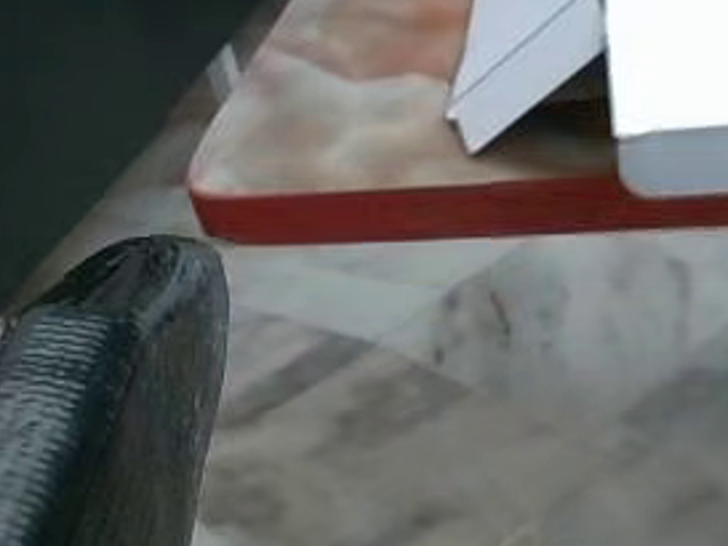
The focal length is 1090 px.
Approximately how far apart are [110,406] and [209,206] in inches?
9.97

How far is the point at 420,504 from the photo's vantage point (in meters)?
1.162

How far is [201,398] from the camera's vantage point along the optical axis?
0.097m

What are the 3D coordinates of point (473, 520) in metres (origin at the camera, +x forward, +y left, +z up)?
(1.128, -0.112, -0.249)

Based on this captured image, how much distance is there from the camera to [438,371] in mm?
1312

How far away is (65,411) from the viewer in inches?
2.62

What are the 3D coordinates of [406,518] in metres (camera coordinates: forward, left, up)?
(1.154, -0.045, -0.251)

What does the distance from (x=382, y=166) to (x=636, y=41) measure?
79 mm

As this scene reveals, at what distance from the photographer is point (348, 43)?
37.5 cm

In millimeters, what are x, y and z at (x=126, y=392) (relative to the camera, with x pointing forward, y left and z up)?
(70, 15, -7)

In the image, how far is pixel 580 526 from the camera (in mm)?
1085

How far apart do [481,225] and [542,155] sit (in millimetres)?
25

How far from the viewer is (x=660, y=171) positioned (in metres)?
0.245

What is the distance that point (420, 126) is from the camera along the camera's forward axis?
1.033ft

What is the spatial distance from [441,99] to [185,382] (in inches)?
9.65

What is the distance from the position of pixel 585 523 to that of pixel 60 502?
107.7 centimetres

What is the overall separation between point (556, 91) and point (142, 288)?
0.220 m

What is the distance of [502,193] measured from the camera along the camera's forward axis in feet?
0.920
